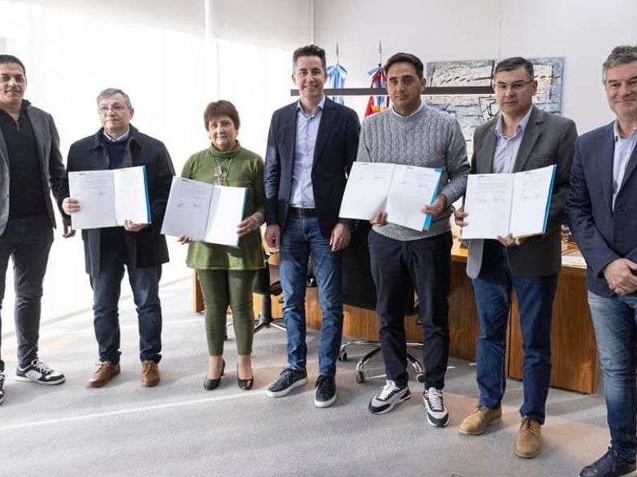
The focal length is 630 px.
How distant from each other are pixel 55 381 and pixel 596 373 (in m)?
2.77

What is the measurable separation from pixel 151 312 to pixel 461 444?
166cm

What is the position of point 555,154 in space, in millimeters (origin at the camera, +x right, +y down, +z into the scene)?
(871, -309, 2295)

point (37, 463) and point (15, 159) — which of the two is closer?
point (37, 463)

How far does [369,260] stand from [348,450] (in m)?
0.99

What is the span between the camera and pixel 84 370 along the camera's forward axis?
3.53 m

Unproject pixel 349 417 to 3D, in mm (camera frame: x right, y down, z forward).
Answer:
(144, 822, 2875)

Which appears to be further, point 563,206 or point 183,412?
point 183,412

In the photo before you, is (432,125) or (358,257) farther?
(358,257)

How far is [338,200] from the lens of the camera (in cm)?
285

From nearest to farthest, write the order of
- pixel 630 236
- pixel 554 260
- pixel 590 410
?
pixel 630 236 → pixel 554 260 → pixel 590 410

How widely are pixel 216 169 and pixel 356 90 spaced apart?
6.98 feet

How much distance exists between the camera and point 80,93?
454cm

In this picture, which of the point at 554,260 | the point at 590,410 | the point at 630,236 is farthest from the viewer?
the point at 590,410

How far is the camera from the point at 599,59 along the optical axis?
595cm

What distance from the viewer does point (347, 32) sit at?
7.41m

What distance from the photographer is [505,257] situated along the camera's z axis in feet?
7.99

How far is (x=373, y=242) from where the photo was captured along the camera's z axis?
9.11 ft

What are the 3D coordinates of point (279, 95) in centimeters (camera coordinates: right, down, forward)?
(-44, -164, 720)

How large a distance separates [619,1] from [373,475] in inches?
207

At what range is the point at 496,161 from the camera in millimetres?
2426

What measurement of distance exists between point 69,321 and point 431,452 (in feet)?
9.99

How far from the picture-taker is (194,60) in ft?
19.1
